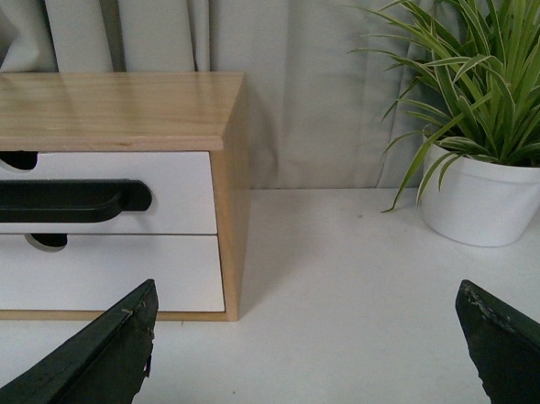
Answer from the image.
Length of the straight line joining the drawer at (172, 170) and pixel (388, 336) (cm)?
27.8 cm
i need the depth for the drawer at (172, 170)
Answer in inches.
11.8 in
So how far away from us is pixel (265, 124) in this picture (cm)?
58.9 cm
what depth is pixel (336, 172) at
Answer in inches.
25.6 in
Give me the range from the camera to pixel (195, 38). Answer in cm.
51.1 cm
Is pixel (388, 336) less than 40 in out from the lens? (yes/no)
yes
